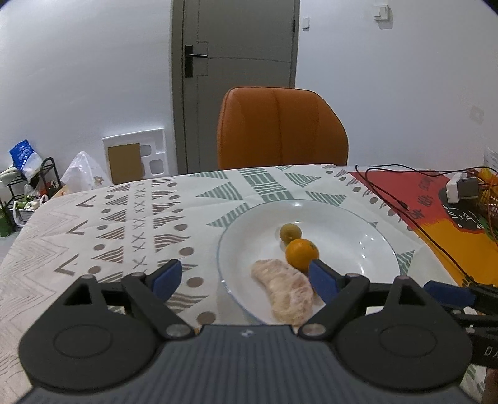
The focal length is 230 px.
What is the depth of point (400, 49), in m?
0.637
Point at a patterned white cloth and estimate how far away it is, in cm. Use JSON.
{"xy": [109, 233], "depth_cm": 29.8}
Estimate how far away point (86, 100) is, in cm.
118.2
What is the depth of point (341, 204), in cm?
38.5
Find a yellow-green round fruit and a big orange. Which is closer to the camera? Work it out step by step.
Yellow-green round fruit: at (291, 232), depth ≈ 28.2 cm
Big orange: at (301, 251), depth ≈ 24.3 cm
Depths: 24.3 < 28.2
Closer to the camera: big orange
